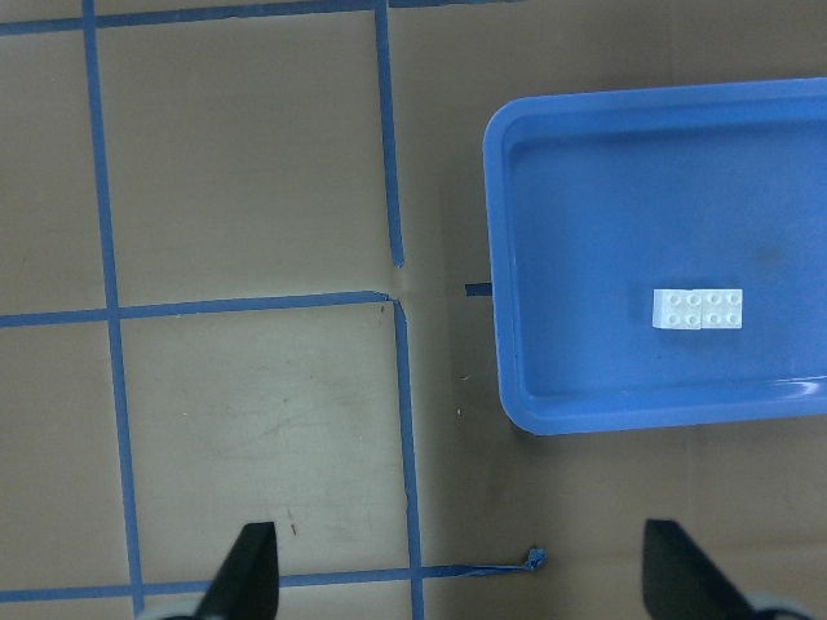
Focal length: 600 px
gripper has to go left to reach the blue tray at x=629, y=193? no
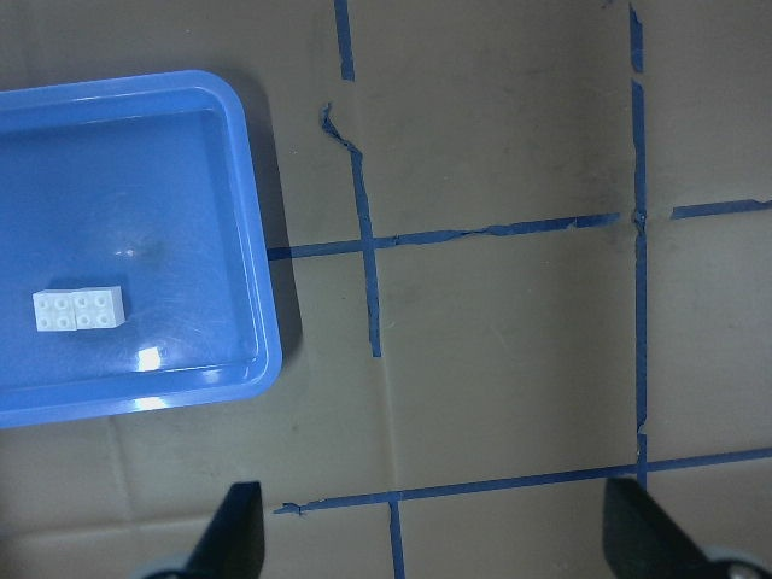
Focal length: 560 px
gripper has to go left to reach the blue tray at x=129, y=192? yes
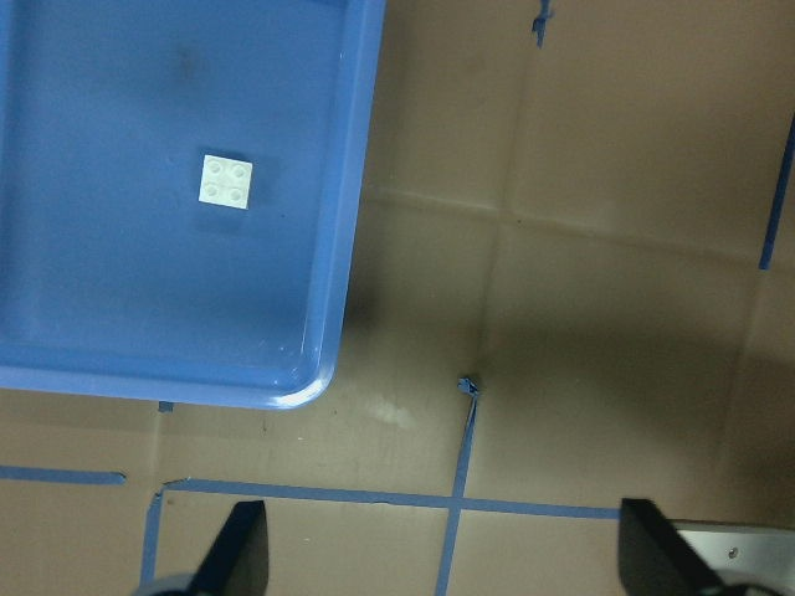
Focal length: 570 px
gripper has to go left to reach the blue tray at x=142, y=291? yes
